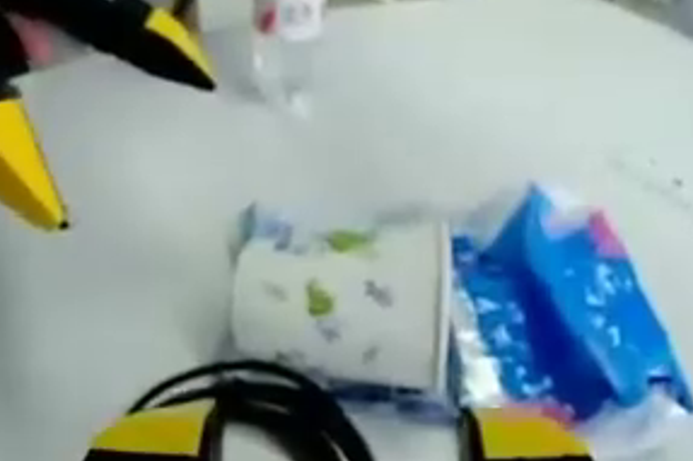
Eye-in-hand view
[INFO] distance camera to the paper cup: 18.0 centimetres
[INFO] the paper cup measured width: 5.7 centimetres
